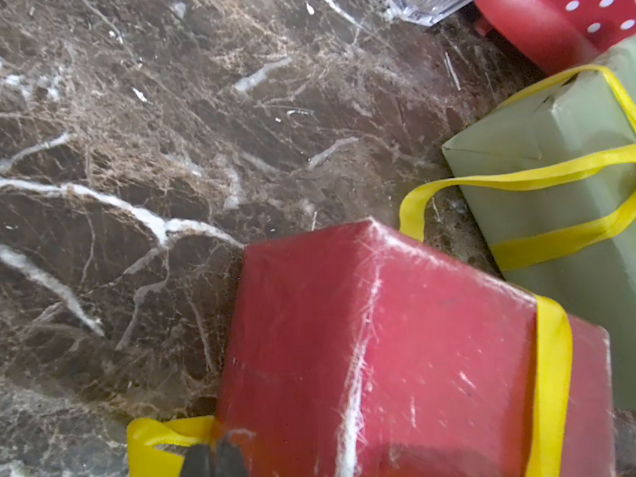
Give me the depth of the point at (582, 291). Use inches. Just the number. 10.4
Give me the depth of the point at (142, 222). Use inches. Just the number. 6.2
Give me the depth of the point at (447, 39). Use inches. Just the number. 12.4
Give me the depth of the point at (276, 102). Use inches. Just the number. 8.4
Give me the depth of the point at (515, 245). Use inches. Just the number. 10.9
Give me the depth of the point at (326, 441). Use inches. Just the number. 4.3
